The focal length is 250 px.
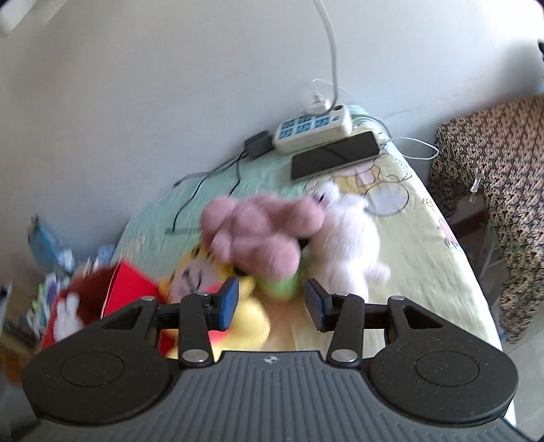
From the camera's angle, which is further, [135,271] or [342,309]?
[135,271]

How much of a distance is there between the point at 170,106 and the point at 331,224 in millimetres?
513

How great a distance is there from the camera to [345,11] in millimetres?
398

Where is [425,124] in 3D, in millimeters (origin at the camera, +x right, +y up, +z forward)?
(423, 266, 579)

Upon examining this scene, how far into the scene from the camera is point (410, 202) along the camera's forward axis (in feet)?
0.99

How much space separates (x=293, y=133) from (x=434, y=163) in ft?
1.40

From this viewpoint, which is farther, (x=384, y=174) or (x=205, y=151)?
(x=205, y=151)

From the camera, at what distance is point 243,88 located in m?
0.53

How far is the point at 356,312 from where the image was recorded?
79 mm

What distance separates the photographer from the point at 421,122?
57.7 cm

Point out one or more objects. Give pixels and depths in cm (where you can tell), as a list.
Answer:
- power strip (312, 128): 48.6 cm
- red shirt (217, 336)
- patterned cloth (492, 163)
- dark phone (334, 155): 43.7 cm
- white bunny (346, 248): 24.3 cm
- mauve plush (258, 235): 25.4 cm

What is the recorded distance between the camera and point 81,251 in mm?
875

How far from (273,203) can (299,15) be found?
1.470 ft

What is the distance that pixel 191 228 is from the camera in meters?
0.53

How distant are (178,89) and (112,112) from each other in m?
0.20

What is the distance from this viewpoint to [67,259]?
801 millimetres

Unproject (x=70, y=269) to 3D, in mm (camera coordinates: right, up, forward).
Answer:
(-835, -201, 784)

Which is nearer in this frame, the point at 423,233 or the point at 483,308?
the point at 483,308
